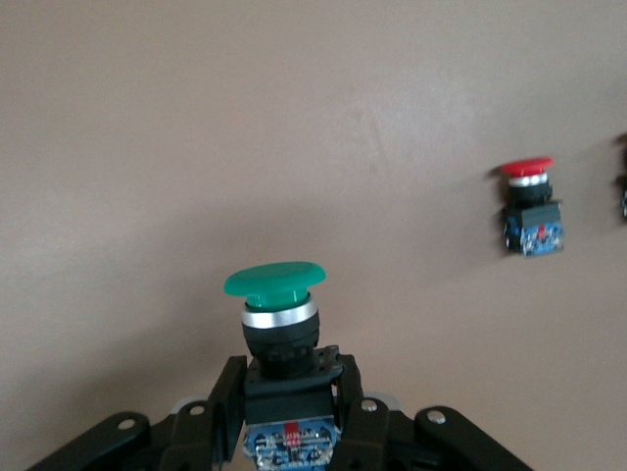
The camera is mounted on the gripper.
distance between the red-capped button located at x=531, y=208 and the surface at x=258, y=305: 26.3 centimeters
estimated depth of the red-capped button located at x=531, y=208: 30.6 centimeters
the surface at x=456, y=161 z distance from camera: 32.4 centimeters
